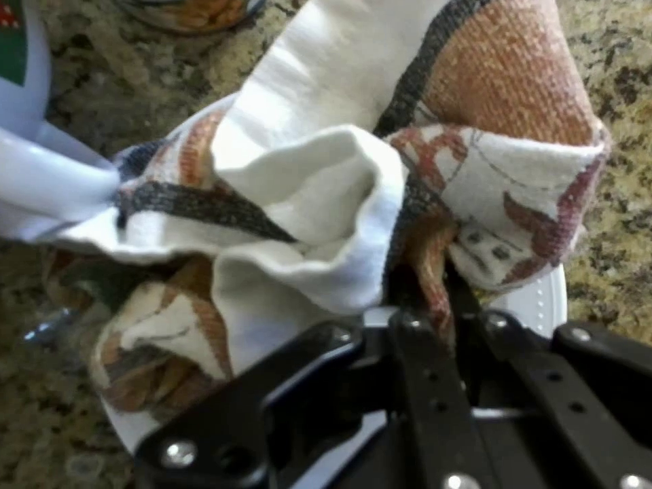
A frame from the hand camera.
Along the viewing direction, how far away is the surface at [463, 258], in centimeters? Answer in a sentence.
From the viewpoint of this photo, the surface at [463, 258] is 13.9 centimeters away.
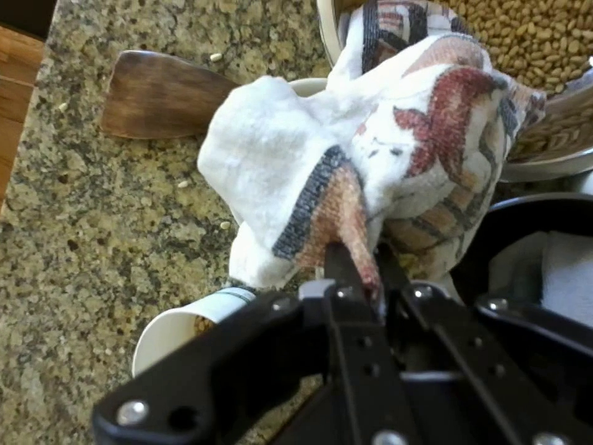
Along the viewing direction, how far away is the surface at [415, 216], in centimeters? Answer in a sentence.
From the viewpoint of this photo, the surface at [415, 216] is 16.3 centimeters away.
